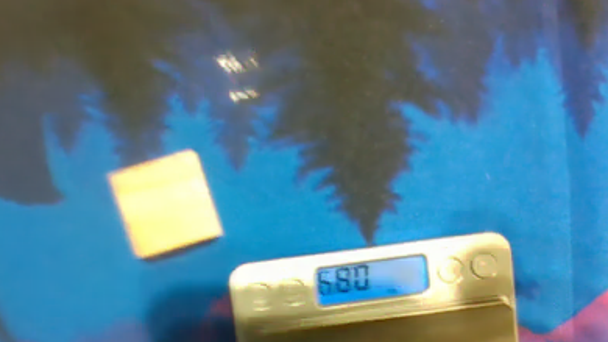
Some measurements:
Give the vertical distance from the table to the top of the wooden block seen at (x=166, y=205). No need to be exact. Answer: 0.03 metres.
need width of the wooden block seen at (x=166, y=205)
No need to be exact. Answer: 0.03 metres.
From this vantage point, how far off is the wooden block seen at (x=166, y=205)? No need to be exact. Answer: 0.24 metres.
